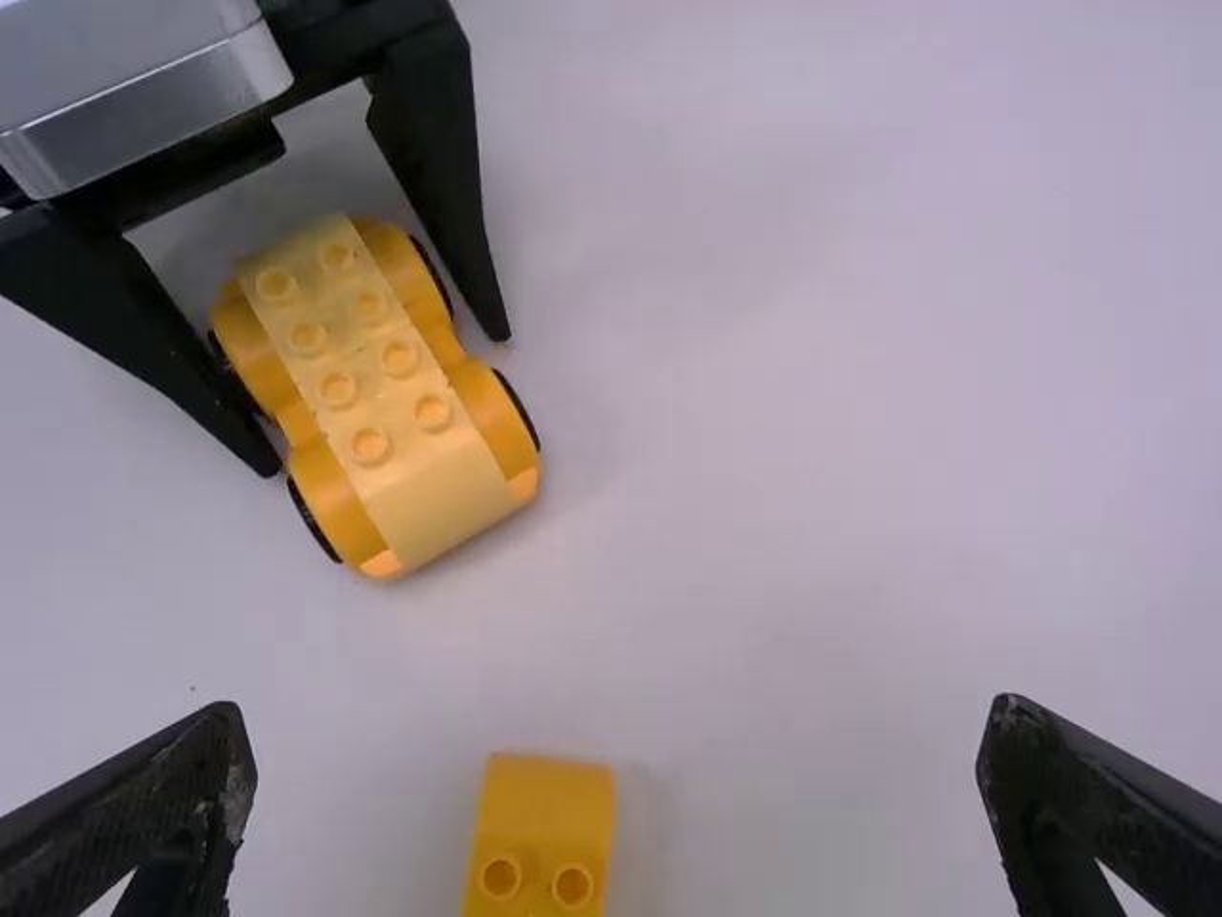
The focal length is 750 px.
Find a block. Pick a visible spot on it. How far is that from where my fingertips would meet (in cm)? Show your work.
Where the fingertips would meet: pixel (618, 741), depth ≈ 9.5 cm
Block: pixel (541, 826), depth ≈ 16.9 cm
Forward = object depth - fingertip depth = 16.9 - 9.5 = 7.4 cm
Right of the fingertips ≈ -1.7 cm
Down from the fingertips ≈ 4.6 cm
Total distance = sqrt(forward^2 + right^2 + down^2) = sqrt(7.4^2 + (-1.7)^2 + 4.6^2) = 8.9 cm
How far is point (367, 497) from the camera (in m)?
0.171
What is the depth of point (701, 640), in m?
0.206
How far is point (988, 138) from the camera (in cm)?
26.8
